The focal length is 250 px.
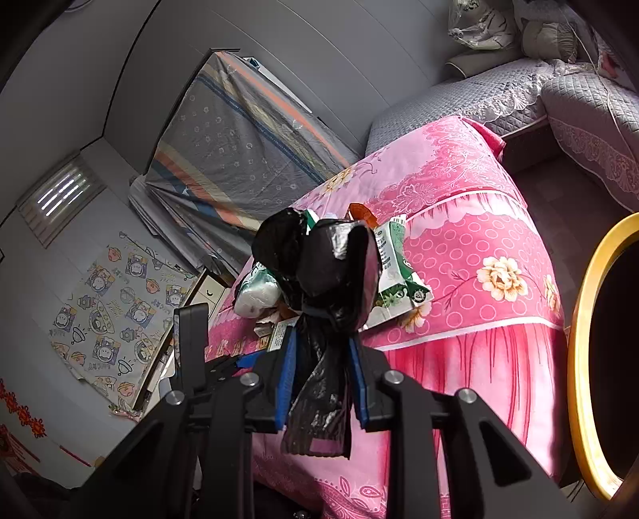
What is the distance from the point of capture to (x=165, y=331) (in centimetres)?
212.5

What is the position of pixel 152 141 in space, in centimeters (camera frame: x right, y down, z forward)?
(-190.4, -149.1, 202.8)

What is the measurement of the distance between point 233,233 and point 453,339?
216.3 centimetres

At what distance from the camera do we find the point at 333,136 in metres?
1.49

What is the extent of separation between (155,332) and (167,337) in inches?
6.02

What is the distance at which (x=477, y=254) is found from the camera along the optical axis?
7.84 inches

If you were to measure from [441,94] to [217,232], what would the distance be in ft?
6.98

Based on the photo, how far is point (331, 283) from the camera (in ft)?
0.32

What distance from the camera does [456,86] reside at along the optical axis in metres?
0.99

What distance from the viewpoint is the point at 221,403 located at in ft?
0.20

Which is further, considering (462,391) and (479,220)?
(479,220)

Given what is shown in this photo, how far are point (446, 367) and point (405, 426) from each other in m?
0.13

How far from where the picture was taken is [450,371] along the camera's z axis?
0.501ft

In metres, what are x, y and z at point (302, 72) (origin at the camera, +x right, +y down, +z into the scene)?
(-0.127, -1.532, 1.431)

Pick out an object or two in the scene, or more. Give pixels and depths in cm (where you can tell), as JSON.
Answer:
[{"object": "grey sofa", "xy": [590, 103]}, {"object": "knotted black plastic bag", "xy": [320, 268], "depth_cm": 10.1}, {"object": "yellow-rimmed bin", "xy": [579, 319]}]

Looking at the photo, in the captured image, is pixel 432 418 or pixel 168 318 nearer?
pixel 432 418

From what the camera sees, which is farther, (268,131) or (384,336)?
(268,131)

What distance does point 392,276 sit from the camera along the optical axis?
0.22 metres
